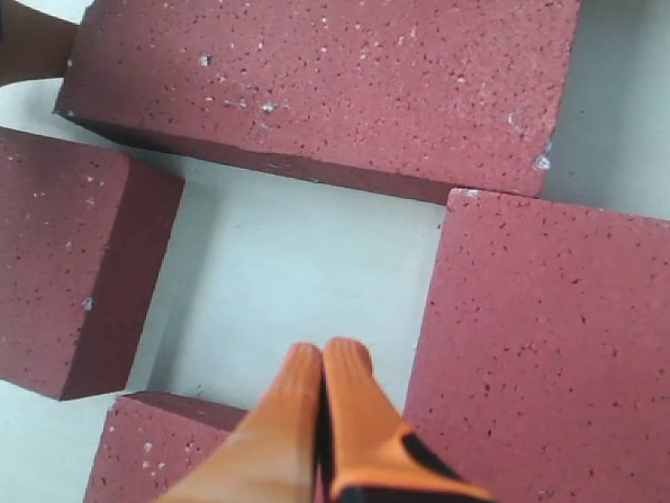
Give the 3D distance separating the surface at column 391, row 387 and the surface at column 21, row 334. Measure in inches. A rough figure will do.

7 in

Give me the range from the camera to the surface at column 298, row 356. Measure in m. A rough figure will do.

0.11 m

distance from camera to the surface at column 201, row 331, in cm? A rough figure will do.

30 cm

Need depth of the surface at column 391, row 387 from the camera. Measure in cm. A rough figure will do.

27 cm

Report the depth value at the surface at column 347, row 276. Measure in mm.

281 mm

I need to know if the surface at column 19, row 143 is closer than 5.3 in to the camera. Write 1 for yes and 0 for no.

0

